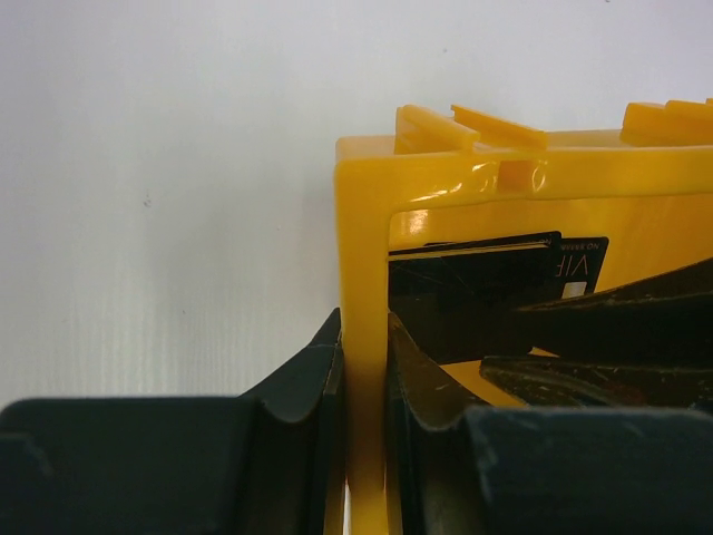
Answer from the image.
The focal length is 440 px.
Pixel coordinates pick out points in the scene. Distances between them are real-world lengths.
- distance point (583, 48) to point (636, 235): 15.9 cm
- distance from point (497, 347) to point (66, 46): 24.9 cm
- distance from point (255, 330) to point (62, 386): 8.5 cm
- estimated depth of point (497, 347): 19.6 cm
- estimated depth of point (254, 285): 21.6 cm
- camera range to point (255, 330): 21.3 cm
